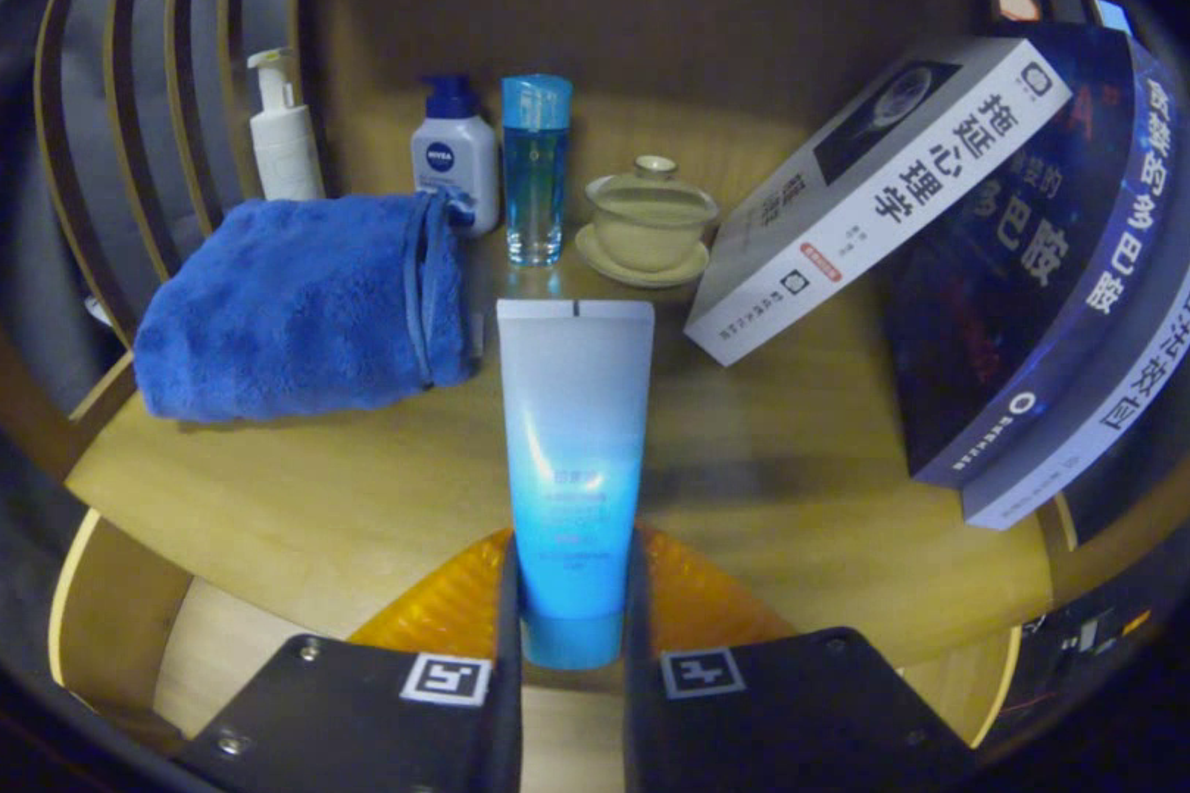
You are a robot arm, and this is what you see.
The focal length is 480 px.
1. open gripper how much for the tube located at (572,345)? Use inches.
1.2 inches
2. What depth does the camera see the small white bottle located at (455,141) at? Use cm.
28.3 centimeters
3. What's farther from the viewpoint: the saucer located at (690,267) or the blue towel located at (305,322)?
the saucer
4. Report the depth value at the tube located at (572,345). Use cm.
10.3 centimeters
